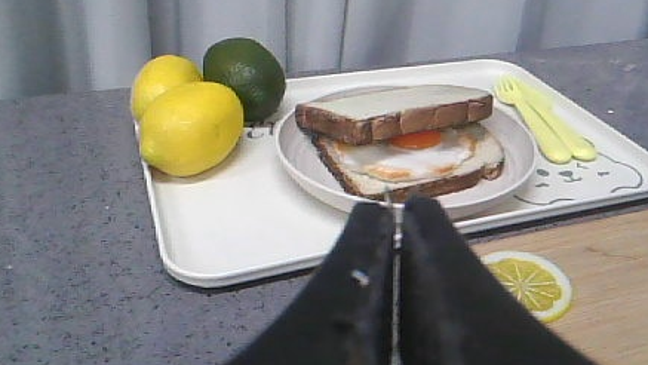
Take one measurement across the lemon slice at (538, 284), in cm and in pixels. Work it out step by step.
Real span ≈ 5.2 cm
Opposite edges: (505, 251), (565, 311)
Apparent span = √((565 − 505)² + (311 − 251)²) = 85 px
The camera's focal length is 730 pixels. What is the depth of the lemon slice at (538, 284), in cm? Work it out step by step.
Distance from the camera = focal length × real span ÷ apparent span = 730 × 5.2 ÷ 85 = 44.7 cm
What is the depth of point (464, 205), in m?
0.47
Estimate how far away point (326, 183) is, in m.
0.53
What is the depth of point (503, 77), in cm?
73.2
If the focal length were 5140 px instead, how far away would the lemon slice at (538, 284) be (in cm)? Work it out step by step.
Distance from the camera = focal length × real span ÷ apparent span = 5140 × 5.2 ÷ 85 = 314.4 cm
